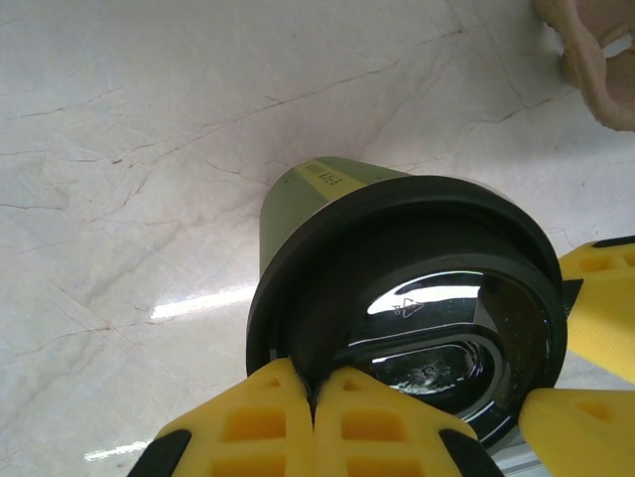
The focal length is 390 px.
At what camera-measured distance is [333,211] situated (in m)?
0.086

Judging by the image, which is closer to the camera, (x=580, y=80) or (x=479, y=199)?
(x=479, y=199)

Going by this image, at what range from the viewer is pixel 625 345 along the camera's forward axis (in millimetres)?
131

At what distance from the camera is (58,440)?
8.82 inches

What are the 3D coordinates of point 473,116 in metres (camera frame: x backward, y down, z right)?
(-0.208, -0.066, 0.087)

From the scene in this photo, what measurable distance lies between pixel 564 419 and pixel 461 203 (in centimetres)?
5.5

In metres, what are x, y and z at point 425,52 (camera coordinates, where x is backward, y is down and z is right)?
(-0.191, -0.093, 0.056)

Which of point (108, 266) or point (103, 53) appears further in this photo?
point (108, 266)

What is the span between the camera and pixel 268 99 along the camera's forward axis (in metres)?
0.184

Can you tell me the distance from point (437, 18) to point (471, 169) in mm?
80

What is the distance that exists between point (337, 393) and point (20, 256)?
0.599ft

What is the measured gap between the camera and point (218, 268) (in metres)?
0.208

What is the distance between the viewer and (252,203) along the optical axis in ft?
0.655

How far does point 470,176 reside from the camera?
0.724 feet

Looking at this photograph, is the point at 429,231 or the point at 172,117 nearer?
the point at 429,231

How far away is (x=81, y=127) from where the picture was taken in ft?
0.563

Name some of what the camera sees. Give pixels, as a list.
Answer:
- takeout coffee (298, 218)
